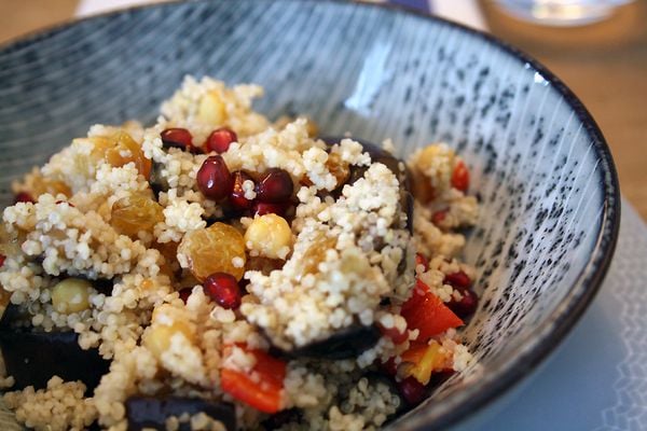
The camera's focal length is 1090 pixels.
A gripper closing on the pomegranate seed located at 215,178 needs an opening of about 0.8 cm.
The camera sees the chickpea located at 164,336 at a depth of 21.9 cm.
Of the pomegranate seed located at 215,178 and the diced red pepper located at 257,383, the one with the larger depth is the pomegranate seed.
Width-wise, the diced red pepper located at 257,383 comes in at 1.2 cm.
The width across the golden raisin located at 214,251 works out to 1.1 cm.
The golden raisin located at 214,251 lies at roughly 23.7 cm from the camera.
